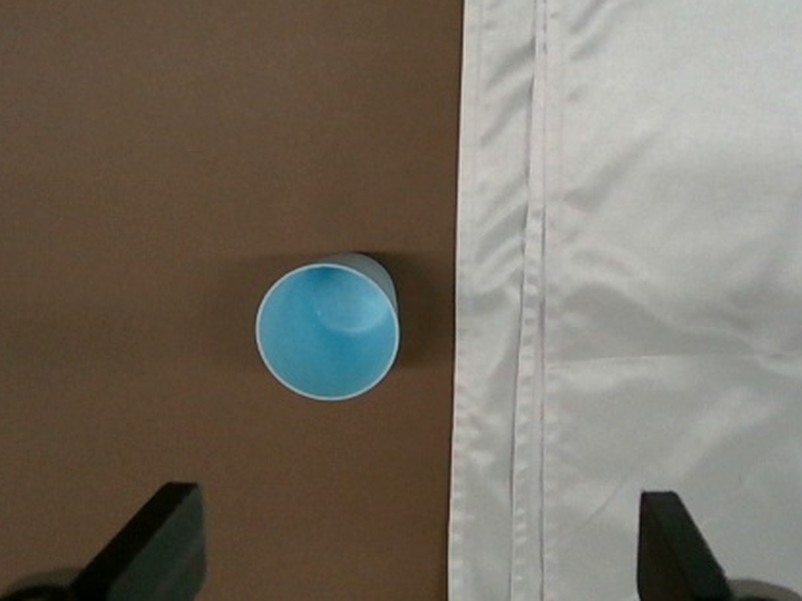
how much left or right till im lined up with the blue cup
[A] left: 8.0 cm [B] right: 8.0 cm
[A]
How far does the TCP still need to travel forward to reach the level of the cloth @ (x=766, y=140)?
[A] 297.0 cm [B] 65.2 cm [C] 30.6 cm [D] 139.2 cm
[C]
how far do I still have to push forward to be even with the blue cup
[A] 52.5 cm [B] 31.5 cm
[B]
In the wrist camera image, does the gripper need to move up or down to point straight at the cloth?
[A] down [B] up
[B]
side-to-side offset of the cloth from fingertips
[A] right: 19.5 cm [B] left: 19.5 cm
[A]
